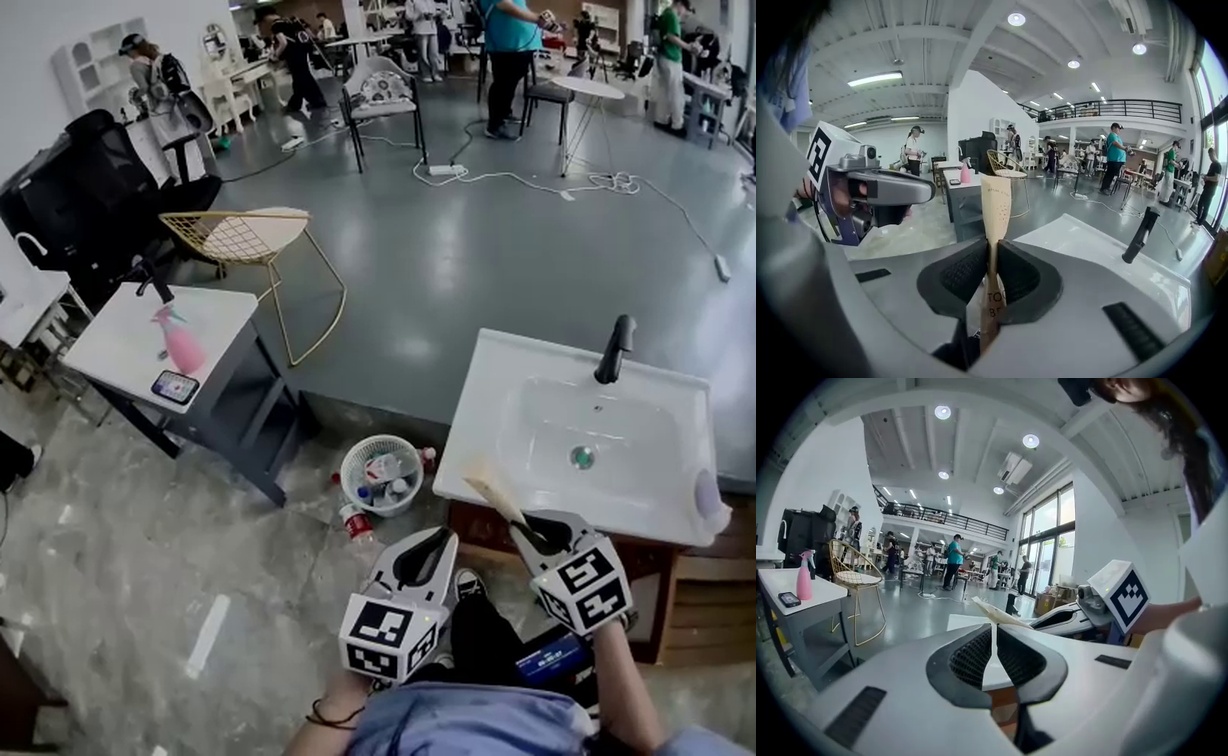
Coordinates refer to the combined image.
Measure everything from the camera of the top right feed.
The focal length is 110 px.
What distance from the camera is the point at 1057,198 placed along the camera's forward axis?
180.4 centimetres

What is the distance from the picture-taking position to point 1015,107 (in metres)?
3.87

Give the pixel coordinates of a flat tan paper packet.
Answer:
(997, 204)

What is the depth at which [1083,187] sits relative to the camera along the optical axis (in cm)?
239.8

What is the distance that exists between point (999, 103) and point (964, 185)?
155.39 inches

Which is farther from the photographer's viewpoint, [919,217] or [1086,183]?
[1086,183]

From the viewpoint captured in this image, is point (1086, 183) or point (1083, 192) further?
point (1086, 183)

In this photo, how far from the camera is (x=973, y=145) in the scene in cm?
240.1

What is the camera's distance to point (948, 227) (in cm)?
146.4

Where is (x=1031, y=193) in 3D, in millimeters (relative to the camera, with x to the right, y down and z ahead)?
(716, 143, 2037)

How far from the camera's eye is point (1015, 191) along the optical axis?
2063mm

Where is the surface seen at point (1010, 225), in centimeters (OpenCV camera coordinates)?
(17.8, 42.5, 114.2)

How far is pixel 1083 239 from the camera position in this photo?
0.992 ft

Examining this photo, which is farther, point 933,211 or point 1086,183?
point 1086,183

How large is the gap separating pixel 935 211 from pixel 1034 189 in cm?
195.3

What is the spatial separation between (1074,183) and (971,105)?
3.78 m

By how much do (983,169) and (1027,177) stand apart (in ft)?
5.07

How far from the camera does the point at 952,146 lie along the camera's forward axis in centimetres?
257.4
